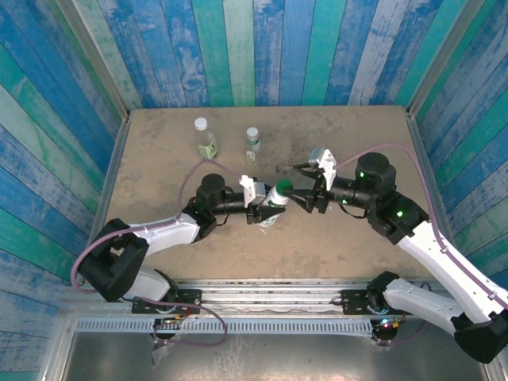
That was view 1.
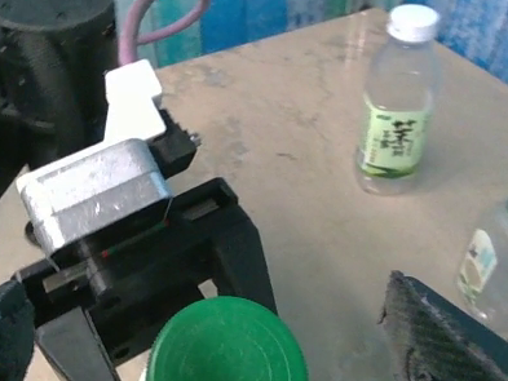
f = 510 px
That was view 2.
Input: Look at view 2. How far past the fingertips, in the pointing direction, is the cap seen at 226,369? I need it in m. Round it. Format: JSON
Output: {"answer_m": 0.01}
